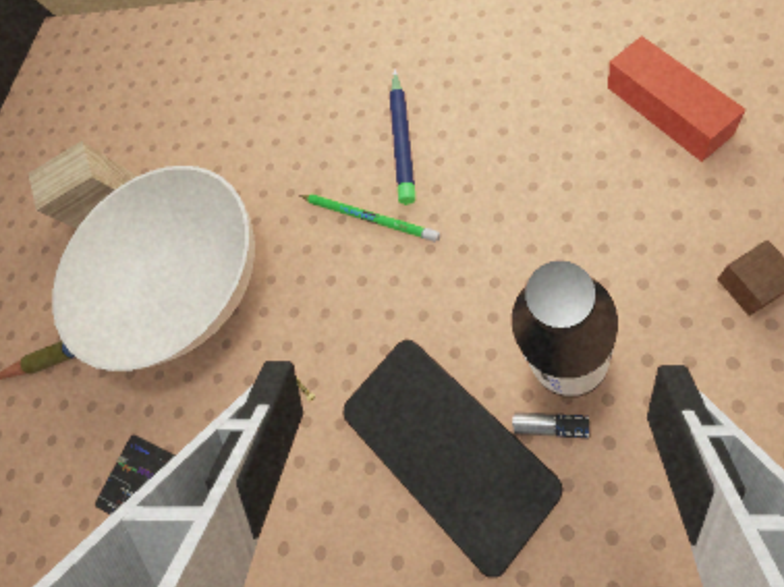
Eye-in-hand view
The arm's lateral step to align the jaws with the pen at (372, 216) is 0.087 metres left.
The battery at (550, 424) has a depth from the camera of 0.353 metres.
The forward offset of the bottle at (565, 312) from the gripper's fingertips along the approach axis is 0.097 metres.
